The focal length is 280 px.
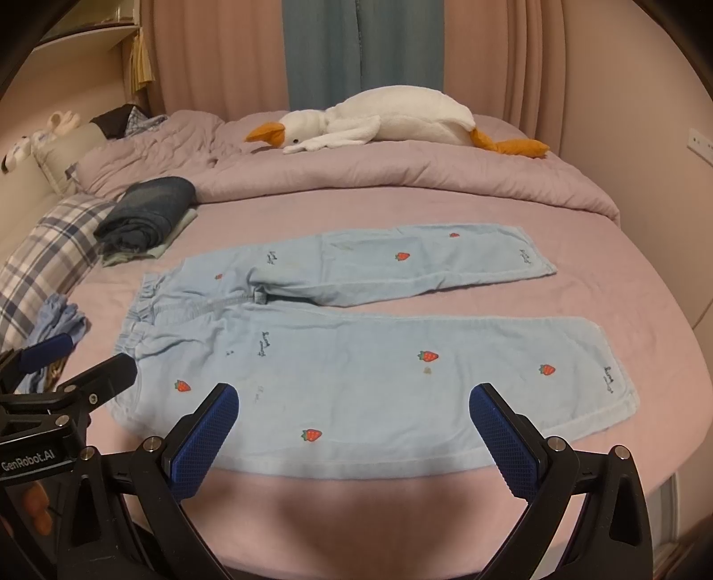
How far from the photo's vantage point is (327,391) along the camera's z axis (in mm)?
246

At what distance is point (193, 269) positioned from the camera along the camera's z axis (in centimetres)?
38.3

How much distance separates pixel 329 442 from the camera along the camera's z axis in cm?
21.2

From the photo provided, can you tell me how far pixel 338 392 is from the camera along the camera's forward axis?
0.244 metres

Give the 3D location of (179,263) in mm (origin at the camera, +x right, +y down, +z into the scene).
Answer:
(-304, -72, 399)

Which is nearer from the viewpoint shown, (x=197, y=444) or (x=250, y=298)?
(x=197, y=444)

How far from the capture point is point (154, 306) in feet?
1.085

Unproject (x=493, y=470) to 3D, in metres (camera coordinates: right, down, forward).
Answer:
(0.115, 0.139, 0.180)

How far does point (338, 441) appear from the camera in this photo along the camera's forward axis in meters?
0.212

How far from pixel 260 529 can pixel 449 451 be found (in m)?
0.169

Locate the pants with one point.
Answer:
(357, 357)

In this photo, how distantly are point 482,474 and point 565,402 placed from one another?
0.387ft

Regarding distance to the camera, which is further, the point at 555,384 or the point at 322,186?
the point at 322,186

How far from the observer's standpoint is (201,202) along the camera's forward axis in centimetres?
56.1

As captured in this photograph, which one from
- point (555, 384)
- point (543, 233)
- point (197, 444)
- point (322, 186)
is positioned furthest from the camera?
point (322, 186)

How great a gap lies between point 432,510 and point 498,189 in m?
0.577

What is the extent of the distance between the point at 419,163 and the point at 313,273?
34.5cm

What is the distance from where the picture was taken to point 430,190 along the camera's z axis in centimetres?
52.6
